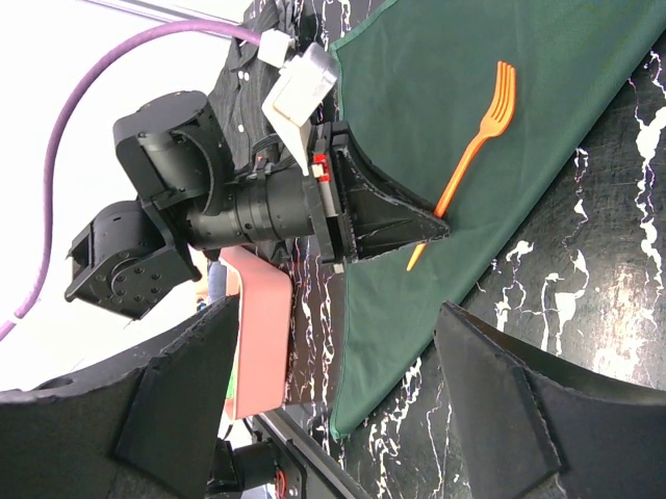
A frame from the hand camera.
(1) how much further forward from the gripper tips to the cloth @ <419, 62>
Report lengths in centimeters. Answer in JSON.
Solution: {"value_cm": 29.2}
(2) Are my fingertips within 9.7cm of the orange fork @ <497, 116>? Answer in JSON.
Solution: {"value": false}
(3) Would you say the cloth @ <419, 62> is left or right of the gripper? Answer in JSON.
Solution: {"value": "right"}
